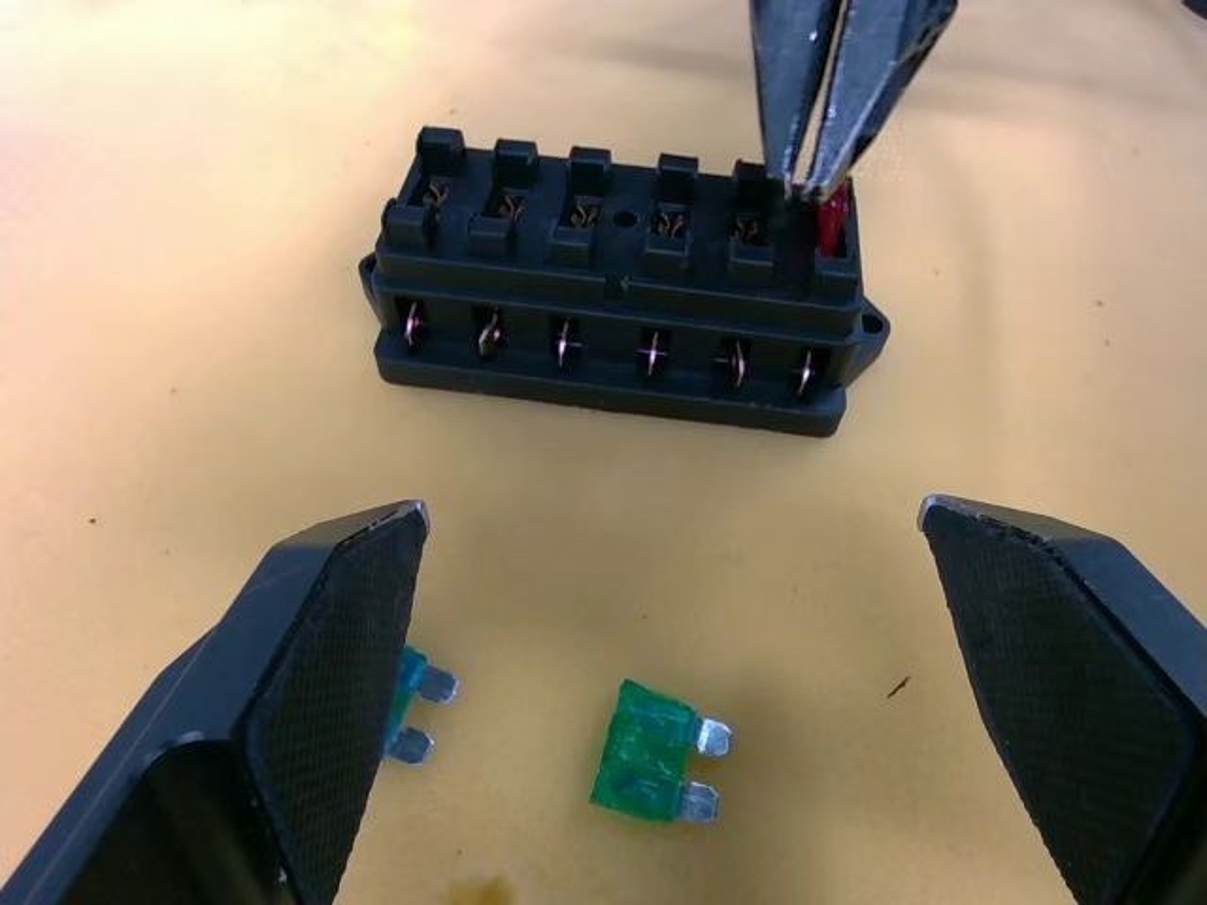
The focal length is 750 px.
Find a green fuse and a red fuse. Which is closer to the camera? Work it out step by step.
Green fuse: pixel (651, 756), depth ≈ 10.8 cm
Red fuse: pixel (834, 221), depth ≈ 13.2 cm
Depths: 10.8 < 13.2
Answer: green fuse
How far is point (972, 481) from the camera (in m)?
0.139
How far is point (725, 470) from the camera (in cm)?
14.3
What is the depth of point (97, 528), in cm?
13.3
